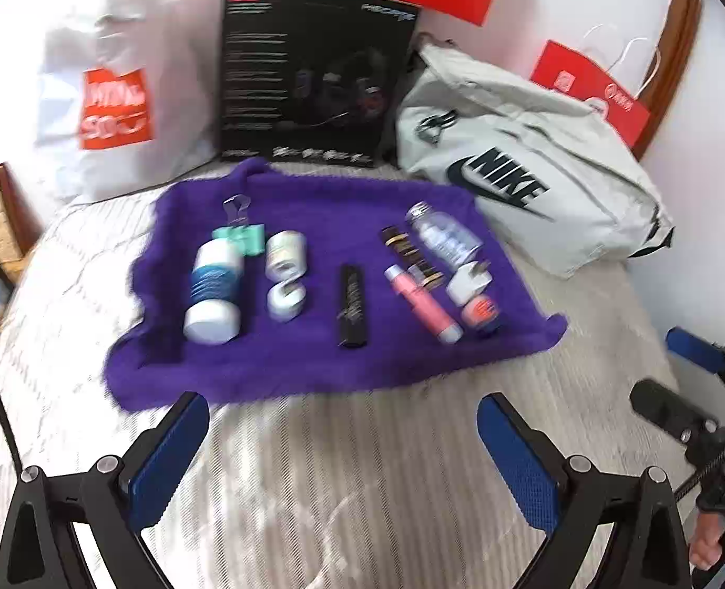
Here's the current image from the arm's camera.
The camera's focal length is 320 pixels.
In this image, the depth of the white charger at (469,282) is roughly 28.0 cm.
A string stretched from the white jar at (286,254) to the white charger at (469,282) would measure 16.0 cm.
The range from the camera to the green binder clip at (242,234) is 26.8 cm.
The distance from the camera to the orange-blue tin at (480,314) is 27.2 cm.
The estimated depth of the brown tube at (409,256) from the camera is 30.7 cm.
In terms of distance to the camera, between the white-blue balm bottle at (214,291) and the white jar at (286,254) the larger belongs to the white jar.
